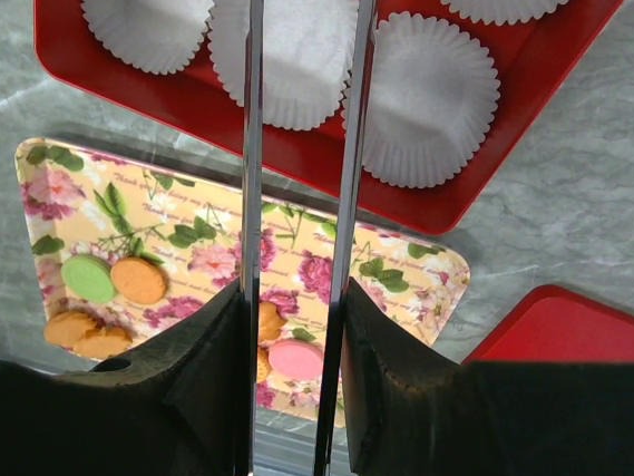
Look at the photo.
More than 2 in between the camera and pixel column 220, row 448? yes
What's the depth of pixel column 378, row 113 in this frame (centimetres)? 23.3
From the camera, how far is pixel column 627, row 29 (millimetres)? 200
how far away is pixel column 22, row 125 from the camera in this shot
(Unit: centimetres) 27.2
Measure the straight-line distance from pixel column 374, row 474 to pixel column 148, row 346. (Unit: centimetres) 4.8
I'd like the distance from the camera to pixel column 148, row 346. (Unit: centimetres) 8.7
